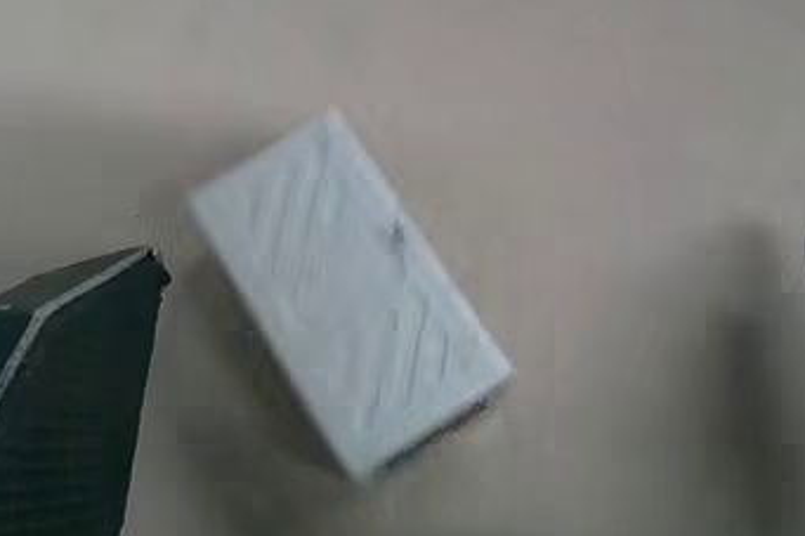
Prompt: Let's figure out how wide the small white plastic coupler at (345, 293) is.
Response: 0.7 inches.

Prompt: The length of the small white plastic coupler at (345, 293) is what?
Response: 1.4 inches.

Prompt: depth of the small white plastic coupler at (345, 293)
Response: 3.6 inches.

